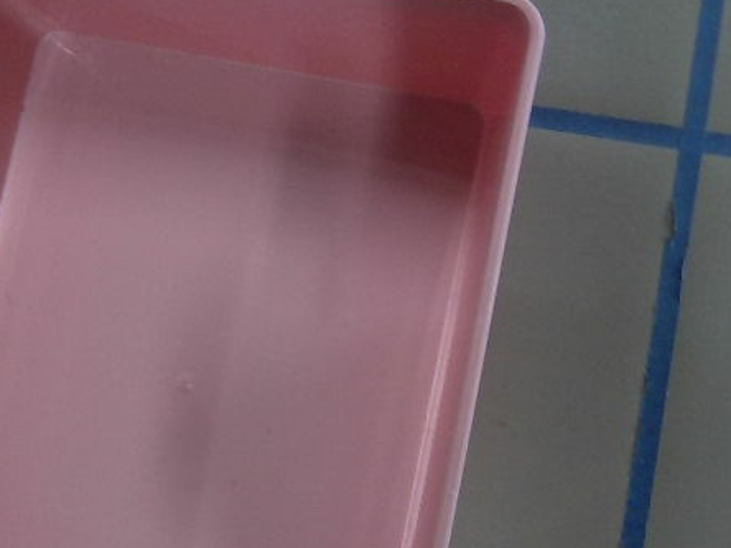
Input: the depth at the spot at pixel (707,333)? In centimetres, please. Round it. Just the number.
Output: 34
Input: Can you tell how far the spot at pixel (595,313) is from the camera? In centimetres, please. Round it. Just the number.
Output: 34
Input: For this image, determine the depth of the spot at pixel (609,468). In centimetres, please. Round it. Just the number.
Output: 34
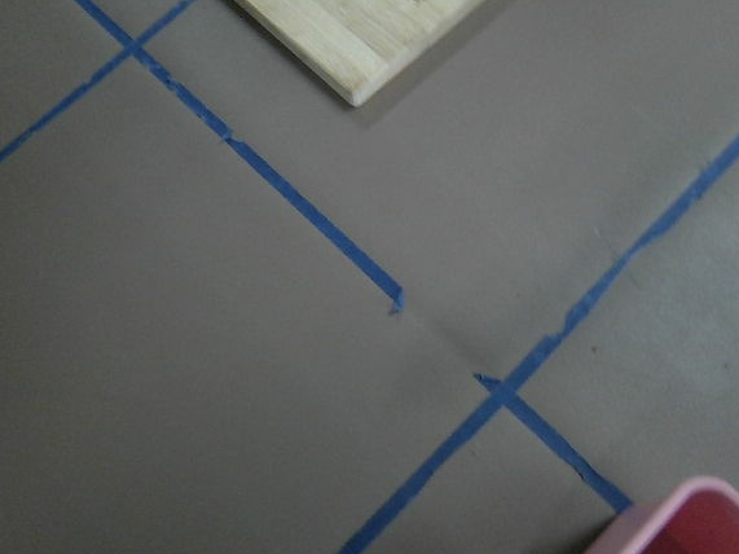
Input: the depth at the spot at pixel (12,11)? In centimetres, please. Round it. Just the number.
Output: 53
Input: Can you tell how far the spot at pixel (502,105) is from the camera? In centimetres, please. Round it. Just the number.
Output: 42
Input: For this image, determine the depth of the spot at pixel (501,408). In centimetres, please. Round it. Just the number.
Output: 35
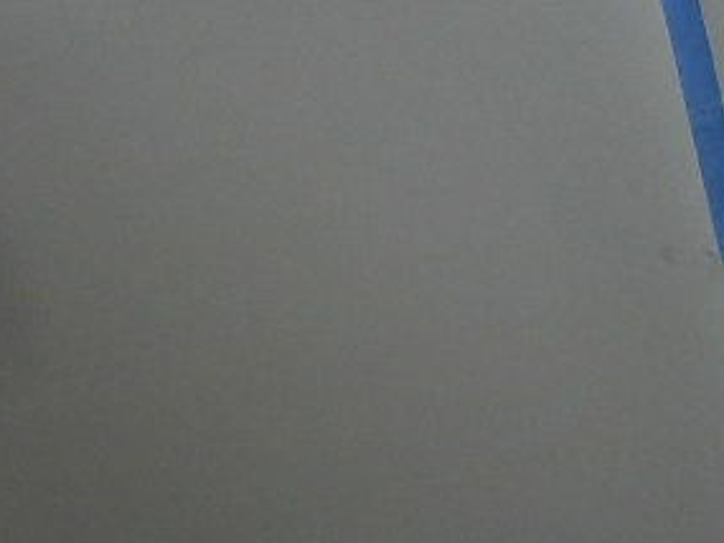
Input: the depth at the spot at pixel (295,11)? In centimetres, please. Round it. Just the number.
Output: 33
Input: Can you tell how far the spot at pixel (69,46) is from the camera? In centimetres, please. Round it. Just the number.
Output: 34
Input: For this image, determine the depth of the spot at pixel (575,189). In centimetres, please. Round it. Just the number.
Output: 33
